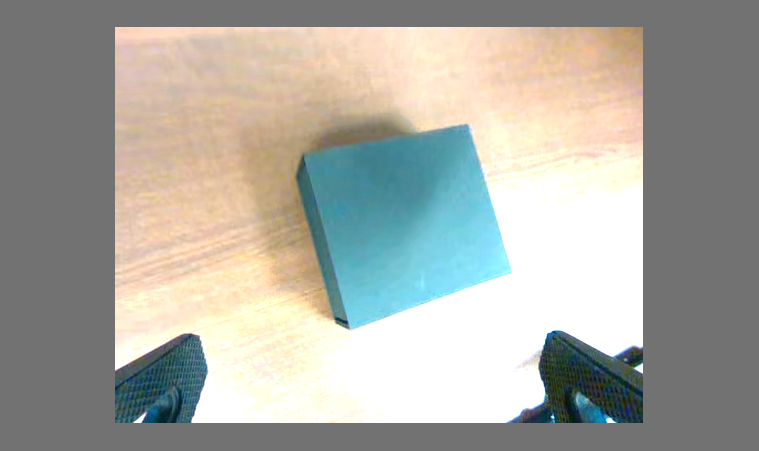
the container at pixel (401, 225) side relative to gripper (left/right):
right
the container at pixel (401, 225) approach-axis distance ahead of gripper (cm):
27.1
